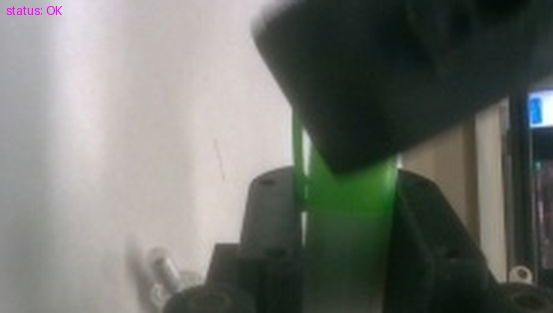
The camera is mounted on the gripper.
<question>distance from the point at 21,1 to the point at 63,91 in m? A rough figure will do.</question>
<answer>0.02 m</answer>
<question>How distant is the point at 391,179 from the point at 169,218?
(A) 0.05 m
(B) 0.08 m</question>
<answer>B</answer>
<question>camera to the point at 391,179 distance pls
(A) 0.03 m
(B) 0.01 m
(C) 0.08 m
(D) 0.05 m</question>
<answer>C</answer>
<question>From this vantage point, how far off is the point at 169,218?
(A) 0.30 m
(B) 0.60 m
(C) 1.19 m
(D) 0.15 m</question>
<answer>D</answer>
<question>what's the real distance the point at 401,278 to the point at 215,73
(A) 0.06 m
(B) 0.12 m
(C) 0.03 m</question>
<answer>B</answer>
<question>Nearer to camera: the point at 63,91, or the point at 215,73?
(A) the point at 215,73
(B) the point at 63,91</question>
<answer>B</answer>
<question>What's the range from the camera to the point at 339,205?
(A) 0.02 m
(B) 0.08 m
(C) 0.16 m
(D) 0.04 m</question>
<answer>B</answer>
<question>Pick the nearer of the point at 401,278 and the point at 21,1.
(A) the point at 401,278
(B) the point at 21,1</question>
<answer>A</answer>
